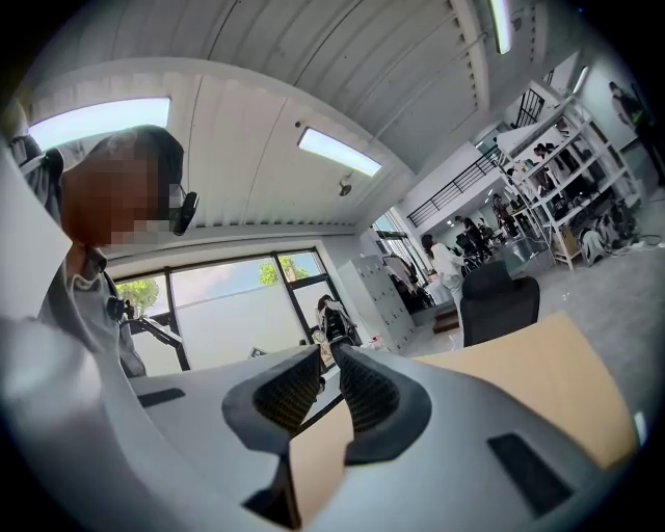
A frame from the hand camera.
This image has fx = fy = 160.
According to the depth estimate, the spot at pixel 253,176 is 1.56 m from the camera.
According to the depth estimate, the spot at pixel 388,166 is 2.35 m from the camera.
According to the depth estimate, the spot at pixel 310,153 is 1.62 m from the camera.
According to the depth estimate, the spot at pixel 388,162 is 2.24 m from the camera.
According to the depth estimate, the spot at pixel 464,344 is 0.76 m from the camera.
